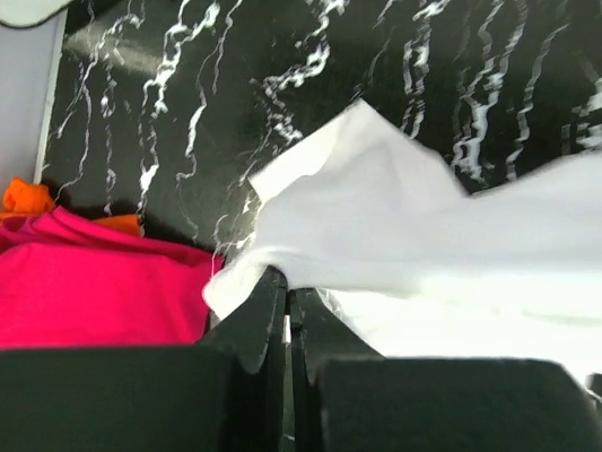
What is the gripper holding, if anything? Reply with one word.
Cloth
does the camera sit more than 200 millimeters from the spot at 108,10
yep
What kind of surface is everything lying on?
Black marble-patterned surface with white veins
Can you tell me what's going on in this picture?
A black gripper is pinching a white cloth over a dark marble-patterned surface, with bright pink-red and orange fabric off to the left.
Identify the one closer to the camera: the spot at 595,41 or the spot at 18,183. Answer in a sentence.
Of the spot at 595,41 and the spot at 18,183, the lower depth value goes to the spot at 595,41.
